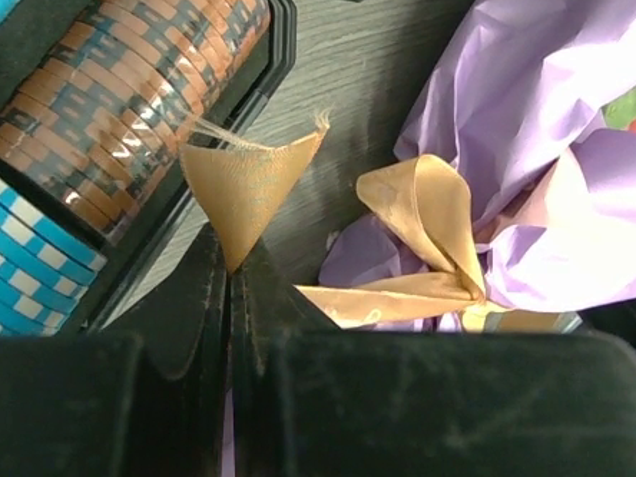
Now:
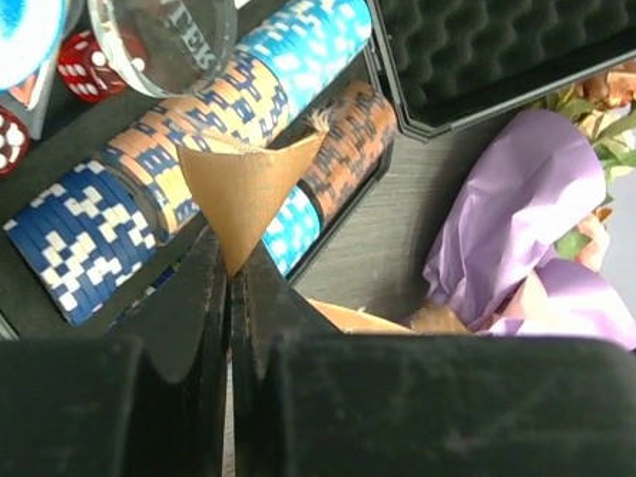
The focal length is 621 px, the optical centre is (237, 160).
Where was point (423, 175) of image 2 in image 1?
[414, 19]
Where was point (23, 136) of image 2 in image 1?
out of view
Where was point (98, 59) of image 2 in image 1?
out of view
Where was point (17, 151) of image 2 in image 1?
out of view
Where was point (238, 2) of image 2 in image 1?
out of view
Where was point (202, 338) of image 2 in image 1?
on the gripper
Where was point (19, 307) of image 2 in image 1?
out of view
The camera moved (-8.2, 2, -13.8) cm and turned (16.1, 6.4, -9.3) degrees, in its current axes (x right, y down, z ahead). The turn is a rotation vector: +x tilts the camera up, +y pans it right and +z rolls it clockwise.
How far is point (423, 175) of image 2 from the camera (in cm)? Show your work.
Match in image 1: (414, 19)
Lens distortion: small
Without the rotation = (414, 19) rotated by (-16.1, -6.4, 9.3) degrees = (344, 220)
Disparity in x = 344 - 423 = -79 px
Pixels from centre = 344 - 237 = 107 px
Depth = (focal length · move right - pixels from centre · move ahead) / disparity = (621 · (-8.2) - 107 · (-13.8)) / (-79) = (-5092.2 - (-1476.6)) / (-79) = -3615.6 / (-79) = 45.8 cm
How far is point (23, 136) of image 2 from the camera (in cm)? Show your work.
Match in image 1: out of view, so can't triangulate
Depth by eye ≈ 16.8 cm
